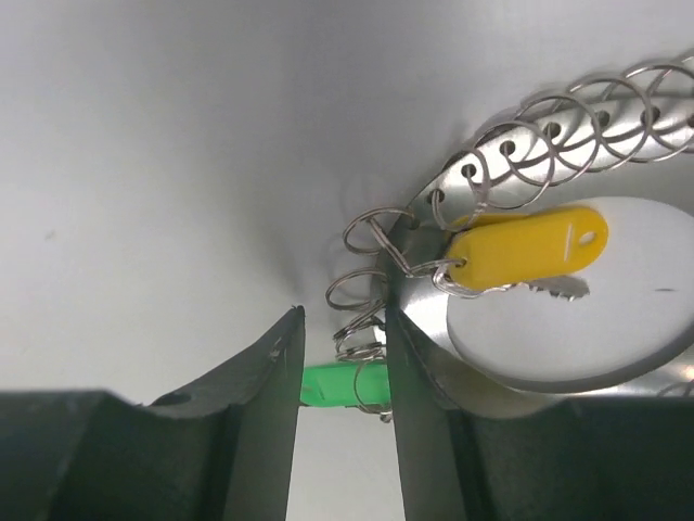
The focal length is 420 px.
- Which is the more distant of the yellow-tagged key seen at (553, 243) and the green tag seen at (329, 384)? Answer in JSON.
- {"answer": "green tag"}
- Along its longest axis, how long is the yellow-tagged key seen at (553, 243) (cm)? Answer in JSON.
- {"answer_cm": 4.3}
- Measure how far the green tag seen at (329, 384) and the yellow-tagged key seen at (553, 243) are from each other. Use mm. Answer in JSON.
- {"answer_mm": 105}
